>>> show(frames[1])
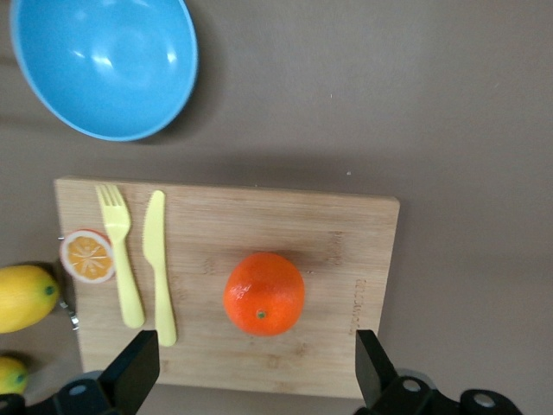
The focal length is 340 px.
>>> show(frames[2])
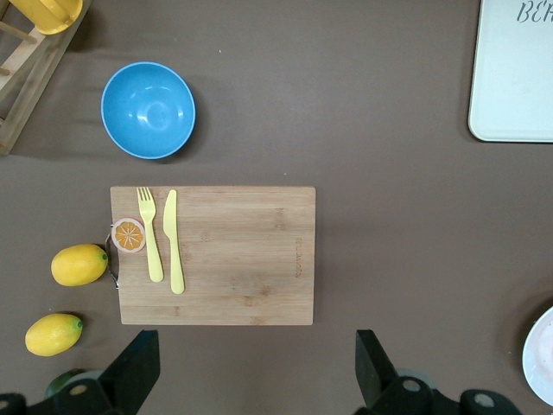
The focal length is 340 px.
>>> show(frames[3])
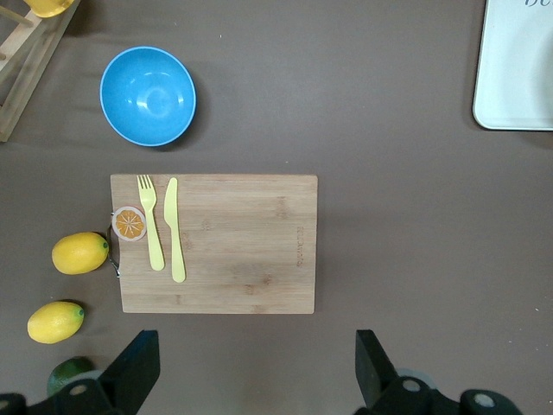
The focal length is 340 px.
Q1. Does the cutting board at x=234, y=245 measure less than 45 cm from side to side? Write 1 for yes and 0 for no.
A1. 1

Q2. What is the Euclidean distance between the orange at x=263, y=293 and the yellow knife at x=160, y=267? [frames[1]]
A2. I get 12.1 cm.

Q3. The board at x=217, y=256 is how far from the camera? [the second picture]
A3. Maybe 55.2 cm.

